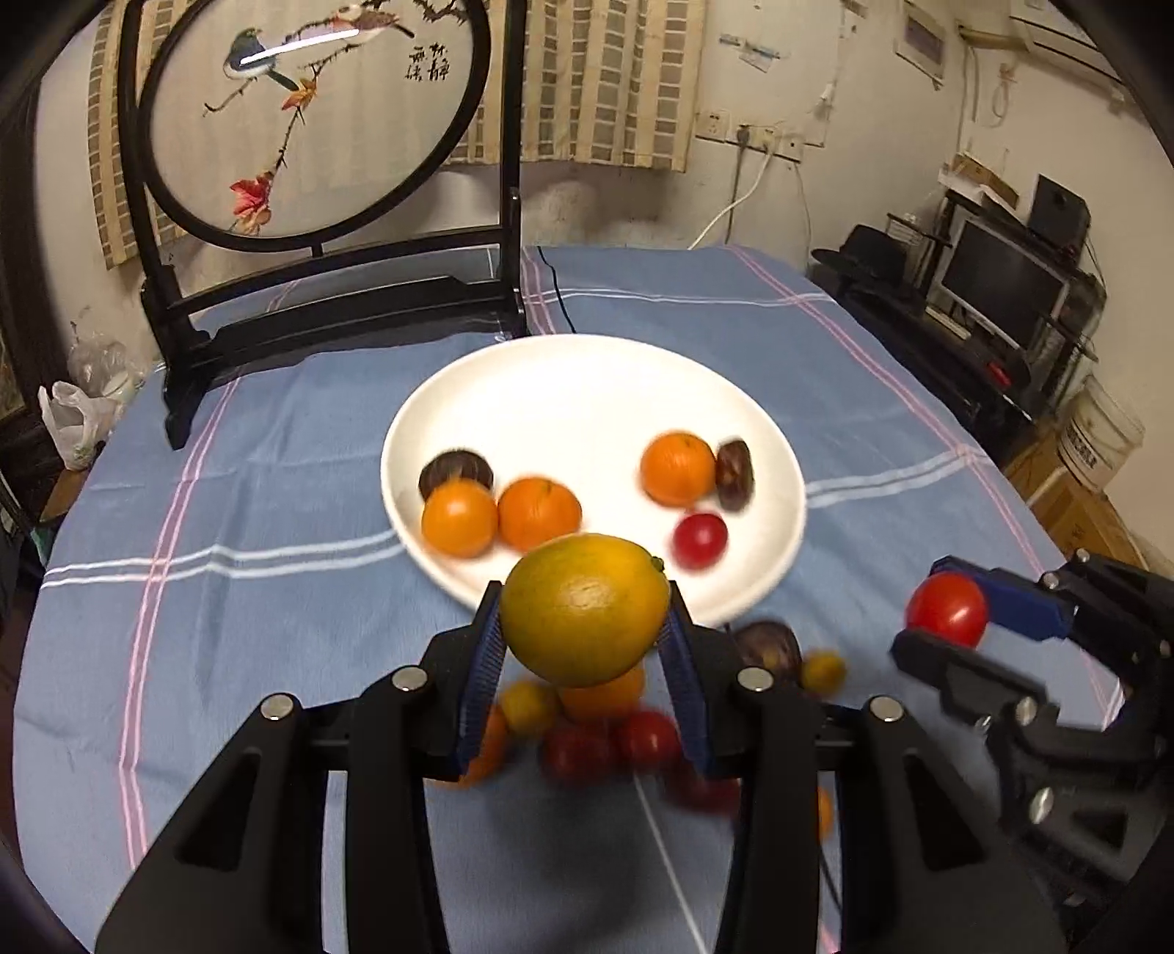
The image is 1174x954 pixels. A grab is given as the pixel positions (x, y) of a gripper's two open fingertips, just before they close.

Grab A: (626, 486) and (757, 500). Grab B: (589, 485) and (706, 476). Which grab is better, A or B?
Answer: A

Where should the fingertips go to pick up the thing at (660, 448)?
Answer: [[625, 474], [759, 500]]

